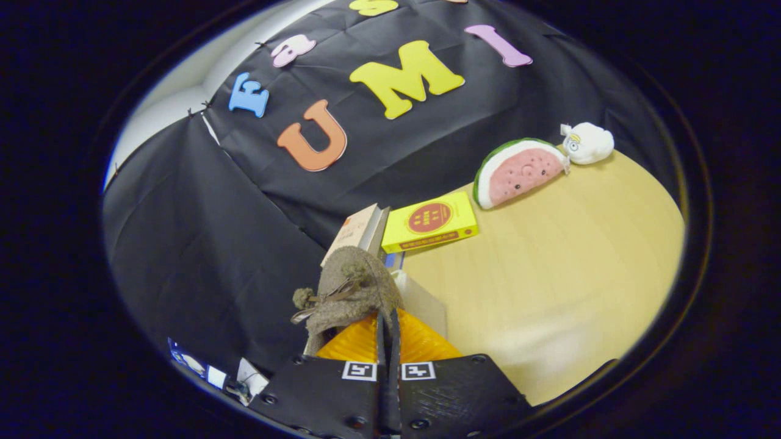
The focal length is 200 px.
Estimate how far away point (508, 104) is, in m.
0.519
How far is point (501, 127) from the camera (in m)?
0.594
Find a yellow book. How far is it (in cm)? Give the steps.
Pixel: (435, 221)
Edge pixels: (384, 234), (473, 212)
Size in the image = √((473 - 384)² + (234 - 212)²) = 92 px
True size ≈ 25.7 cm
Depth = focal length · true size / size in the image = 200 · 25.7 / 92 = 55.9 cm
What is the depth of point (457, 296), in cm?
36.5
